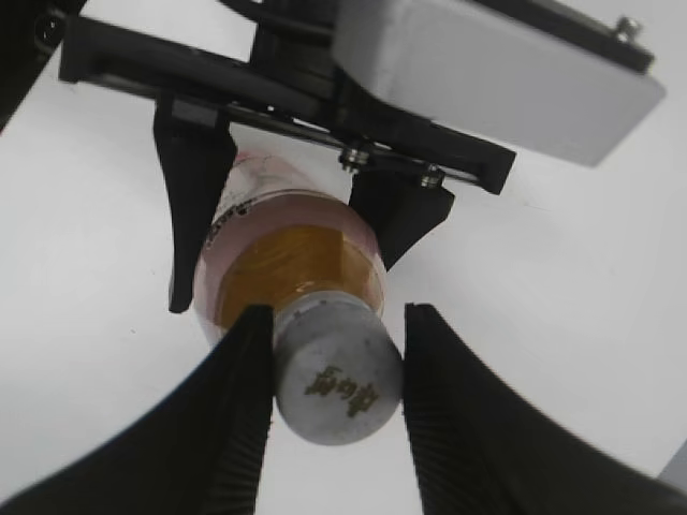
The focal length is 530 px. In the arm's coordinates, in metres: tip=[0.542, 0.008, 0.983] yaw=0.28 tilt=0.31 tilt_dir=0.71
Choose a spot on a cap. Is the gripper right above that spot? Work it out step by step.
Cap: pixel (337, 358)
Spot straight below the gripper: (341, 348)
Offset right in the picture ≈ -0.005 m
Offset up in the picture ≈ 0.005 m
Picture right, in the arm's axes = (cos(yaw), sin(yaw)) = (cos(0.28), sin(0.28)) = (0.961, 0.276)
Picture up, in the arm's axes = (-sin(yaw), cos(yaw)) = (-0.276, 0.961)
Move = offset right × picture right + offset up × picture up = -0.005 × (0.961, 0.276) + 0.005 × (-0.276, 0.961) = (-0.006, 0.003) m
Target = tip + move = (0.542, 0.008) + (-0.006, 0.003) = (0.536, 0.011) m
Length of the move = √((-0.006)² + 0.003²) = 0.007 m
Lined up (within 0.02 m)? 0.007 < 0.02, so yes
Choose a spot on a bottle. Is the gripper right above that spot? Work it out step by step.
Bottle: pixel (287, 247)
Spot straight below the gripper: (341, 348)
Offset right in the picture ≈ -0.007 m
Offset up in the picture ≈ 0.016 m
Picture right, in the arm's axes = (cos(yaw), sin(yaw)) = (cos(0.28), sin(0.28)) = (0.961, 0.276)
Picture up, in the arm's axes = (-sin(yaw), cos(yaw)) = (-0.276, 0.961)
Move = offset right × picture right + offset up × picture up = -0.007 × (0.961, 0.276) + 0.016 × (-0.276, 0.961) = (-0.011, 0.013) m
Target = tip + move = (0.542, 0.008) + (-0.011, 0.013) = (0.531, 0.021) m
Length of the move = √((-0.011)² + 0.013²) = 0.017 m
Lined up (within 0.02 m)? 0.017 < 0.02, so yes
